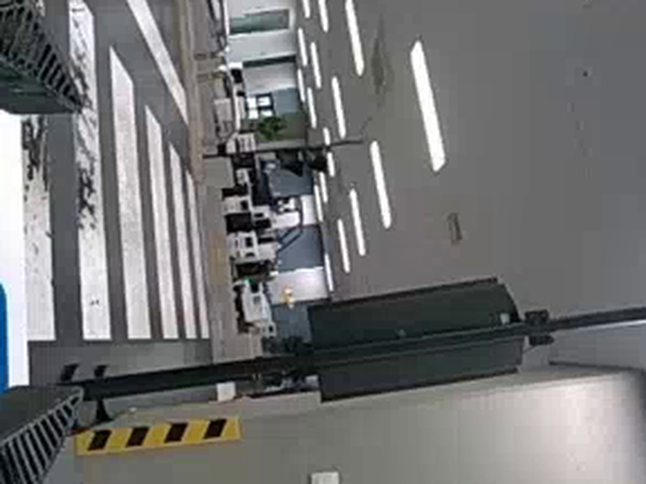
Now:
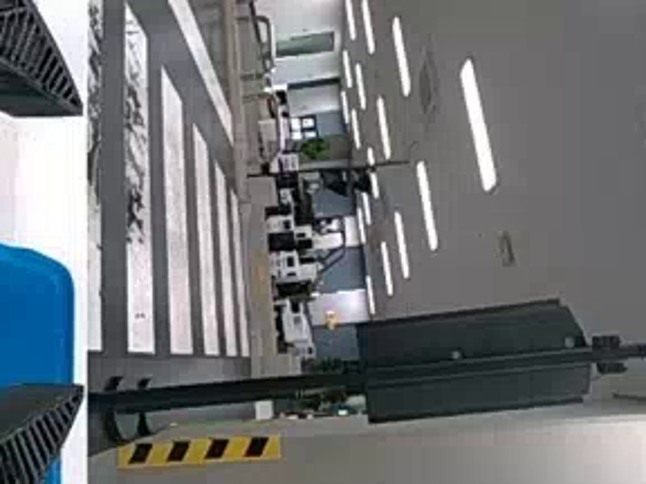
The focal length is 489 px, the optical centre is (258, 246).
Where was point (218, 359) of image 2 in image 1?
[178, 342]
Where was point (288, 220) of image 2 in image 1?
[245, 201]
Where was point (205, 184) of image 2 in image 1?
[159, 166]
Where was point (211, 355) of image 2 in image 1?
[170, 338]
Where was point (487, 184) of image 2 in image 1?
[437, 164]
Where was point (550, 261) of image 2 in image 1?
[494, 238]
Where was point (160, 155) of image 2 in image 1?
[111, 139]
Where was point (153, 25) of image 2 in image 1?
[100, 3]
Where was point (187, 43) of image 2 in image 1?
[136, 22]
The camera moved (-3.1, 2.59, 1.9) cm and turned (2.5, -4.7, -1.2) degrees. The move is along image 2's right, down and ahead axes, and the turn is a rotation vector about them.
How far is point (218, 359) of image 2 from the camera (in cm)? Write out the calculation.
Match in image 1: (178, 342)
Lens distortion: small
Without the rotation = (178, 342) rotated by (-2.5, 4.7, 1.2) degrees = (216, 362)
Parallax in y = 362 - 359 = 3 px, too small to triangulate
Estimated depth ≈ 469.1 cm
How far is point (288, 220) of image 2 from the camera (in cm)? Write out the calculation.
Match in image 1: (245, 201)
Lens distortion: small
Without the rotation = (245, 201) rotated by (-2.5, 4.7, 1.2) degrees = (286, 223)
Parallax in y = 223 - 220 = 3 px, too small to triangulate
Estimated depth ≈ 808.0 cm
